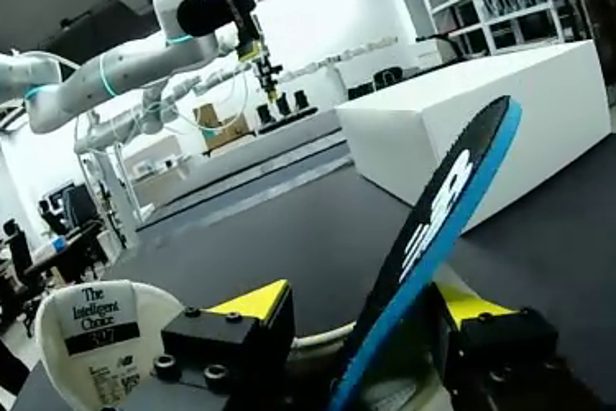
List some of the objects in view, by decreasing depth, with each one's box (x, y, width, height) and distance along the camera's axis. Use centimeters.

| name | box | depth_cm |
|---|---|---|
| cardboard box | [194, 104, 57, 47] | 410.7 |
| white box | [411, 39, 44, 30] | 347.6 |
| computer monitor | [64, 184, 35, 45] | 168.1 |
| white box | [337, 41, 274, 189] | 40.4 |

